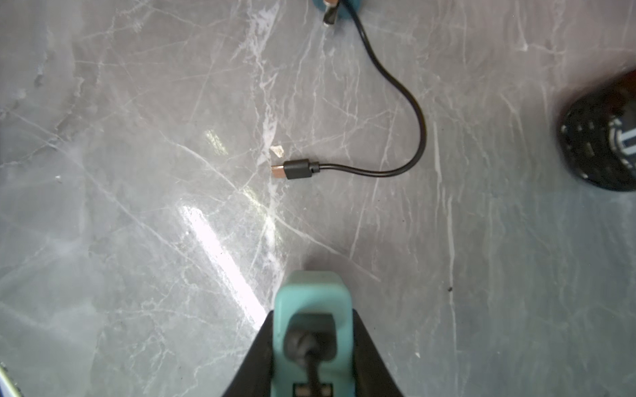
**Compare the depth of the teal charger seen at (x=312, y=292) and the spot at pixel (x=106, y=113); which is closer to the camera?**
teal charger seen at (x=312, y=292)

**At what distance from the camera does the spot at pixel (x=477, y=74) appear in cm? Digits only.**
13.1

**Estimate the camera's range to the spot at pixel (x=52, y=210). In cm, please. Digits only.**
12.7

